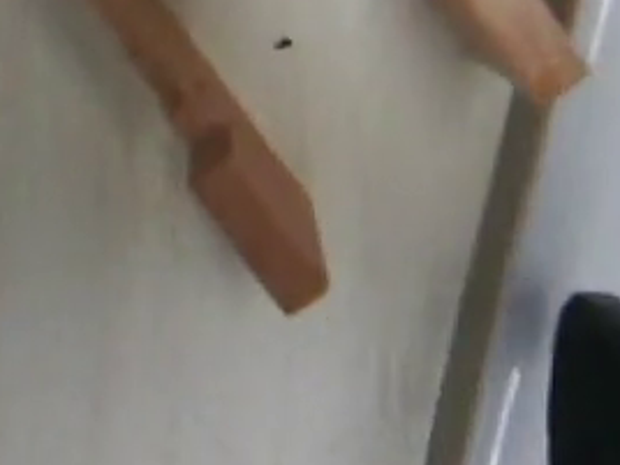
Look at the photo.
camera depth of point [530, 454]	6.1 inches.
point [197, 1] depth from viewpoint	5.2 inches.
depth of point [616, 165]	5.7 inches.
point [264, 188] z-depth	5.2 inches.
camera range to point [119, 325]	5.7 inches.
